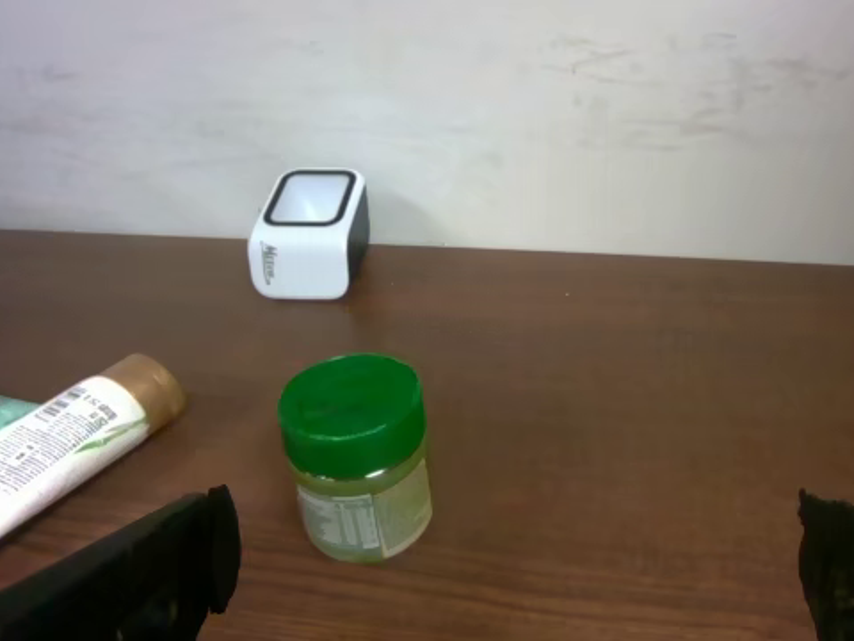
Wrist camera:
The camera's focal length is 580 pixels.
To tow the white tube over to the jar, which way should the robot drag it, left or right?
right
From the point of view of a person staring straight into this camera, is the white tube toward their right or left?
right
